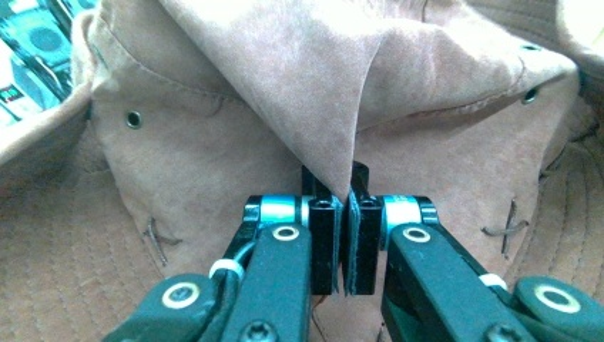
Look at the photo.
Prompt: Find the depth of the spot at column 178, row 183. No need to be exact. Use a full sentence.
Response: Looking through the camera, the spot at column 178, row 183 is about 0.14 m away.

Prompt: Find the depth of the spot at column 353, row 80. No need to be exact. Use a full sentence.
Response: Looking through the camera, the spot at column 353, row 80 is about 0.09 m away.

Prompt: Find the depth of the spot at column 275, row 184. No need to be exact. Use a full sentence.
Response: Looking through the camera, the spot at column 275, row 184 is about 0.14 m away.

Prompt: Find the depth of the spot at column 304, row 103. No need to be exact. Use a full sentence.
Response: Looking through the camera, the spot at column 304, row 103 is about 0.09 m away.

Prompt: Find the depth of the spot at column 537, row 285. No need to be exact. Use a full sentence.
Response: Looking through the camera, the spot at column 537, row 285 is about 0.06 m away.

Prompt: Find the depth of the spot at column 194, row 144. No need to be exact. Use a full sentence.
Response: Looking through the camera, the spot at column 194, row 144 is about 0.14 m away.

